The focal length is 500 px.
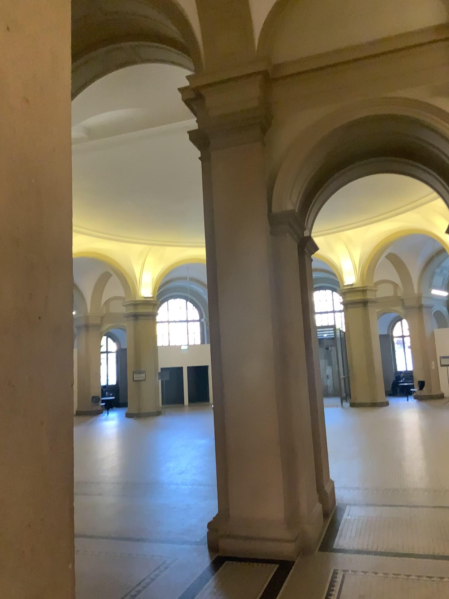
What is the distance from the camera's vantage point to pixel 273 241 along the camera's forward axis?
4.95 meters

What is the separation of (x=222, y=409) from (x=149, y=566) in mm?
1472

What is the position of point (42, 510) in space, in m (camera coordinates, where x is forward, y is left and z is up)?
(1.29, 0.47, -0.56)

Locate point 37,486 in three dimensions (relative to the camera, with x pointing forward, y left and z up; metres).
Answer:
(1.28, 0.48, -0.50)

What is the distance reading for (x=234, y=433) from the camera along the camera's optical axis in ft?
15.6

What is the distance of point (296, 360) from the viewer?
191 inches

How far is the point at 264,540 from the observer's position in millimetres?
4418

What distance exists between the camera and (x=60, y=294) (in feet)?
4.71

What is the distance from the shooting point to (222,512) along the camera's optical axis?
15.3 feet

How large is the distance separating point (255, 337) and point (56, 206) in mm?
3493

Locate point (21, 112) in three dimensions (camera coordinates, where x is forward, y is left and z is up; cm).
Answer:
(137, 56, 50)

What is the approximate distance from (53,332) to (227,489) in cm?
374

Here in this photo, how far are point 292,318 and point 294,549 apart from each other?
207 cm

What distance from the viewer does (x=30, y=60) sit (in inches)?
56.0

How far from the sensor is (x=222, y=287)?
4.97 metres

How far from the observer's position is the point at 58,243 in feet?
4.79

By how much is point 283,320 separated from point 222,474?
5.16 feet

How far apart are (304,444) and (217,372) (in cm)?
108
